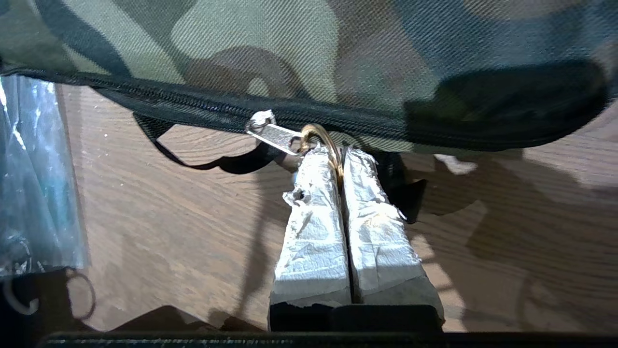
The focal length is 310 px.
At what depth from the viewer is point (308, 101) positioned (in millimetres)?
135

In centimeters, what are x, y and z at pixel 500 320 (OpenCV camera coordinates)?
(18.2, 13.7, 29.1)

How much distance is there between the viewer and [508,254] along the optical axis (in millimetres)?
276

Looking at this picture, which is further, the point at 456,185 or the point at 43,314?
the point at 43,314

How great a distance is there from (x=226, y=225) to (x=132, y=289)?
0.737 ft

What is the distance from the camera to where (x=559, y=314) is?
0.27 m

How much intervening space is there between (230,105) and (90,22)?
85 millimetres

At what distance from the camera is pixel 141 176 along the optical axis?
16.34 inches

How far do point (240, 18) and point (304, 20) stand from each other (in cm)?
2.9

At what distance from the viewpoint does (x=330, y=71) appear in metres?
0.13

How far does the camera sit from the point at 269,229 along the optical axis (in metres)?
0.36

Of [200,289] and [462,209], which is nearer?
[462,209]

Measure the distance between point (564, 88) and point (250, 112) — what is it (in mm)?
121

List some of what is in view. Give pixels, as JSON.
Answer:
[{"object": "gold ring", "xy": [324, 141]}]

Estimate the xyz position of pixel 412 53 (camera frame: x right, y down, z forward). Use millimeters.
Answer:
(39, -46, 116)

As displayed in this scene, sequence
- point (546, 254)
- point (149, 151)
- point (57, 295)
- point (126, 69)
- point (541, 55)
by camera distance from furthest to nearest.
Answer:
1. point (57, 295)
2. point (149, 151)
3. point (546, 254)
4. point (126, 69)
5. point (541, 55)

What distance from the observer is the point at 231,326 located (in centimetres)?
41.3

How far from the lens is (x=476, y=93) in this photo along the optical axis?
0.373 ft
